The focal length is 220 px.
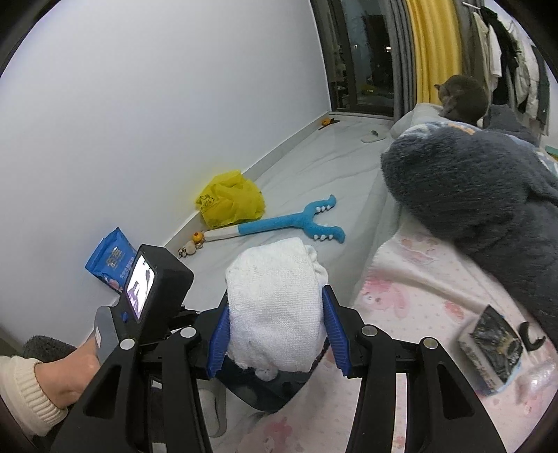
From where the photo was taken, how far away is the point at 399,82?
117.1cm

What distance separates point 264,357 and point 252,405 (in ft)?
0.88

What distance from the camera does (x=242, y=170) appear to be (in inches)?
47.86

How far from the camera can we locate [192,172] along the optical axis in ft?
3.07

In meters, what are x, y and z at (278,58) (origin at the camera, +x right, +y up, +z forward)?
(-0.003, 1.229, 1.115)

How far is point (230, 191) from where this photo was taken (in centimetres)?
96.2

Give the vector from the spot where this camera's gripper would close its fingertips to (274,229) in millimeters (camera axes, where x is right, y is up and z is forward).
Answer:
(-18, 62, 821)

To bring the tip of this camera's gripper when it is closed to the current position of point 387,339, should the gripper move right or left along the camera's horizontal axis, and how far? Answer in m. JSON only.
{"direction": "right", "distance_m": 0.039}

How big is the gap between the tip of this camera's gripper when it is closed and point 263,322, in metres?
0.03

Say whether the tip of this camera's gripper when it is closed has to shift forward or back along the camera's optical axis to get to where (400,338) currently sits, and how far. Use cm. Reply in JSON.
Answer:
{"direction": "forward", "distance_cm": 3.2}

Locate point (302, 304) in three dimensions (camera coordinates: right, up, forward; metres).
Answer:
(0.012, -0.034, 0.101)

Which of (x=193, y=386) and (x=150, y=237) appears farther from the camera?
(x=150, y=237)

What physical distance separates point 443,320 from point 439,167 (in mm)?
155

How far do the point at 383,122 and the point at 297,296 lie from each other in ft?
7.00

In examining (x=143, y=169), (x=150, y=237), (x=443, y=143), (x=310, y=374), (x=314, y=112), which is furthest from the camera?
(x=314, y=112)

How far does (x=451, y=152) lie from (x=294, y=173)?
1166 millimetres

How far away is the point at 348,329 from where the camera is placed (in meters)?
0.08

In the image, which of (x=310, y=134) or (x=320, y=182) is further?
(x=310, y=134)

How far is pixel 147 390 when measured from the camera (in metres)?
0.05

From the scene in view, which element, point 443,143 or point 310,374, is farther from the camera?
point 310,374

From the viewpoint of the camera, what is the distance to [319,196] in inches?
42.00

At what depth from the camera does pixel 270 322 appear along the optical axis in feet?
0.33

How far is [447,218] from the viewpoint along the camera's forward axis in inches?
7.42

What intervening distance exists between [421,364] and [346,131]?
76.79 inches

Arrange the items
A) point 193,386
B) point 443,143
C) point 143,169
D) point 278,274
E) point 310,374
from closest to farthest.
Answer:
1. point 193,386
2. point 278,274
3. point 443,143
4. point 310,374
5. point 143,169

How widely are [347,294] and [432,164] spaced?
562 millimetres

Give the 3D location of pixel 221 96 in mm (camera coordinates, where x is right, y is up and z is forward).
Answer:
(-293, 714, 910)
